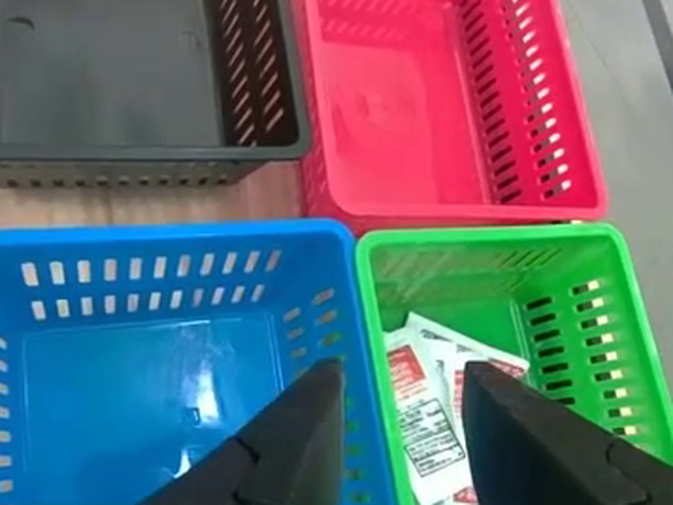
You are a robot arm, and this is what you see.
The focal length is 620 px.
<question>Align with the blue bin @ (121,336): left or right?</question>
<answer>left</answer>
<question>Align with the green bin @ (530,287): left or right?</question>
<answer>right</answer>
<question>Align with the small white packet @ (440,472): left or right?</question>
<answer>right</answer>
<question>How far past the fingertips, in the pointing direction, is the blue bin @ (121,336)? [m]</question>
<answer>about 0.094 meters</answer>
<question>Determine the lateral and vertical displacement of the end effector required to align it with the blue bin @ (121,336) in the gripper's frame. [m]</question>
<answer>0.087 meters to the left, 0.036 meters down</answer>
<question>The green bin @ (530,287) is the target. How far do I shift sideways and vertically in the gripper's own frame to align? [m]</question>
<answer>0.068 meters to the right, 0.038 meters down</answer>
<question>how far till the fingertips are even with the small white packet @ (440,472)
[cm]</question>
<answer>about 8.4 centimeters</answer>
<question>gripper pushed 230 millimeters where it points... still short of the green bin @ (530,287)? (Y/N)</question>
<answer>N</answer>
